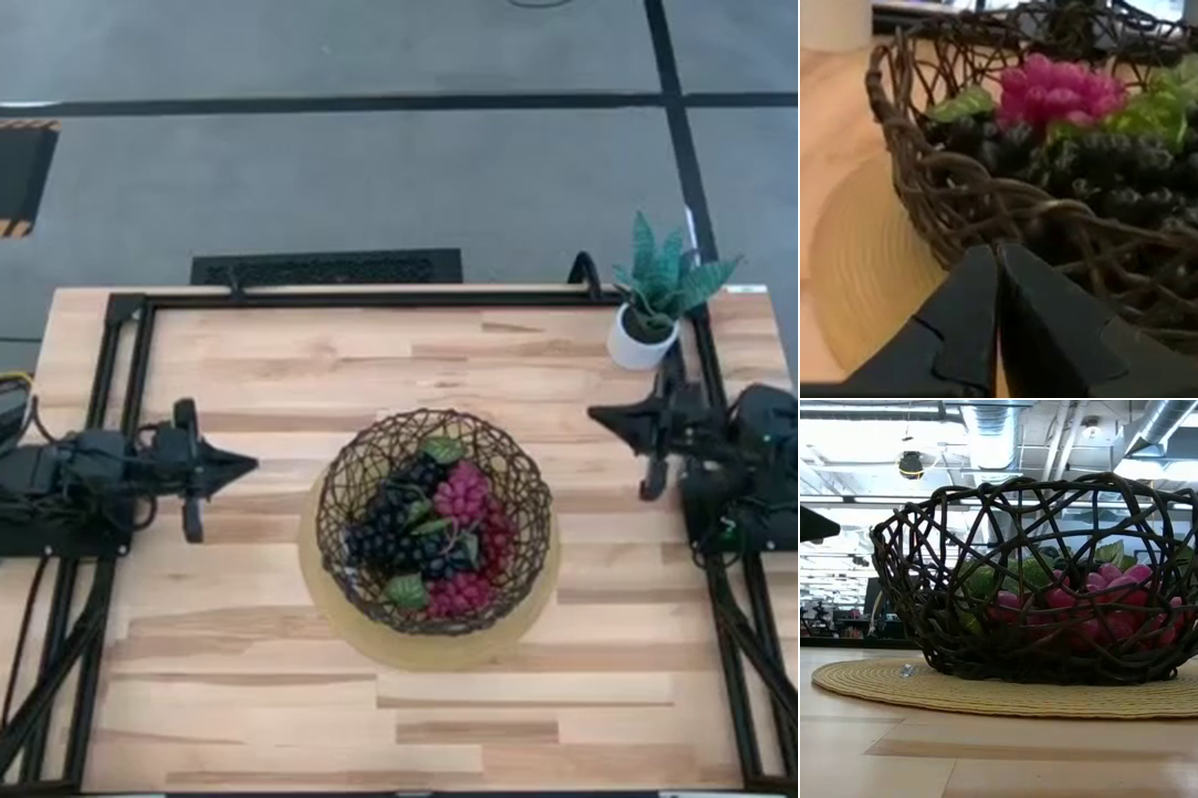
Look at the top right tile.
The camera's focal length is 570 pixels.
The estimated depth of the spot at pixel (1116, 254) from the camera is 20.8cm.
Between the spot at pixel (818, 238) and the basket at pixel (1166, 184), the more distant from the lens is the spot at pixel (818, 238).
The spot at pixel (1050, 20) lies at roughly 71.8cm from the camera.
From the lens, the spot at pixel (1050, 85) is about 36.2cm away.
Comparing the spot at pixel (927, 370) and the spot at pixel (1148, 210), the more distant object is the spot at pixel (1148, 210).
Relative to the camera, the spot at pixel (925, 48) sits at a depth of 69.1cm.
